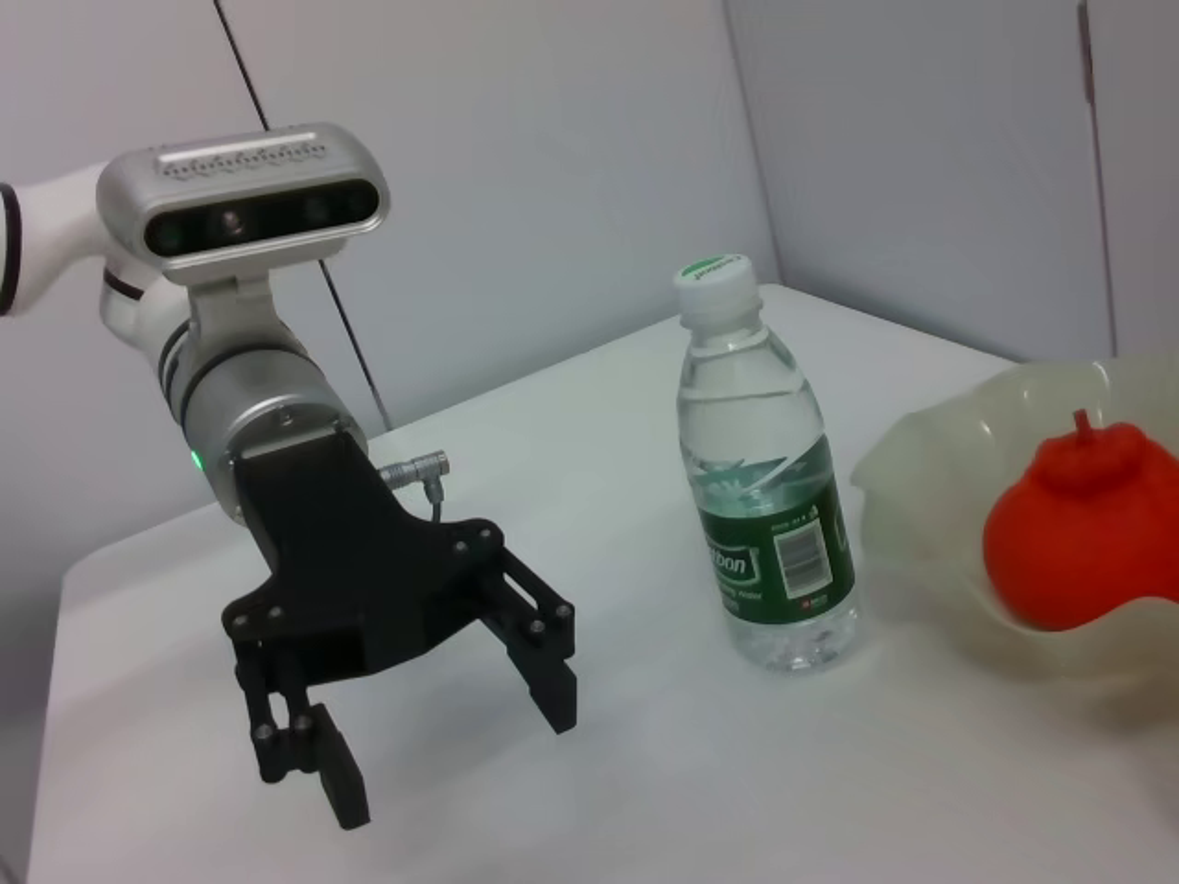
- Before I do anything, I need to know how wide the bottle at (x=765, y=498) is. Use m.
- 0.060 meters
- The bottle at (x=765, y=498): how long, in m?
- 0.182 meters
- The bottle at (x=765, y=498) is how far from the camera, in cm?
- 44.6 centimeters
